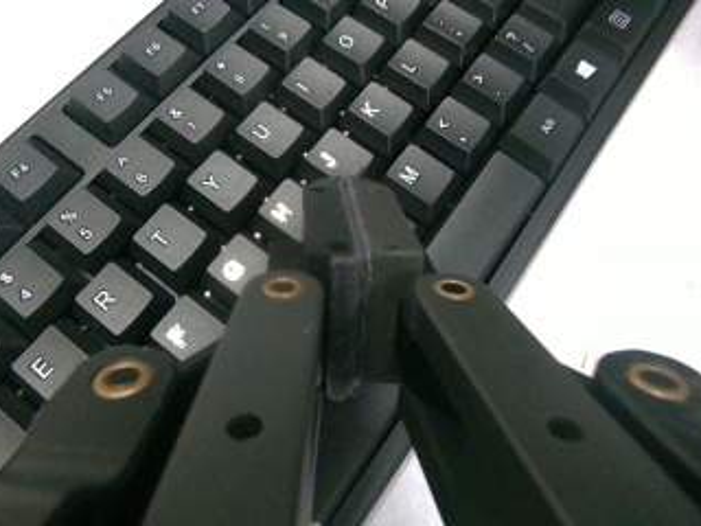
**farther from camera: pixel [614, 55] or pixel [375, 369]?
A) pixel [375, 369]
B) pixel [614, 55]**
B

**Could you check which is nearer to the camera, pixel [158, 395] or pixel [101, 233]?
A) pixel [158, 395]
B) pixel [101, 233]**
A

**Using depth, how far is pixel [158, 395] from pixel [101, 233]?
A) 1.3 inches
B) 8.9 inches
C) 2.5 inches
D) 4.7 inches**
C

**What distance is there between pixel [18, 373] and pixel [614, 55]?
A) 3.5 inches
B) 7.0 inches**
B

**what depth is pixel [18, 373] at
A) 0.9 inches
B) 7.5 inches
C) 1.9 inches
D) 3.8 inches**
D

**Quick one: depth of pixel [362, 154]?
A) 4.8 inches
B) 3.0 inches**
A

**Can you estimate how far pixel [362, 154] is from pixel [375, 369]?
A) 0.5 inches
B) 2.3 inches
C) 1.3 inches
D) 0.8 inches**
B

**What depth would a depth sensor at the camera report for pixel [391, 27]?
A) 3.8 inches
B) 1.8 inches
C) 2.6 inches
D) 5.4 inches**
D

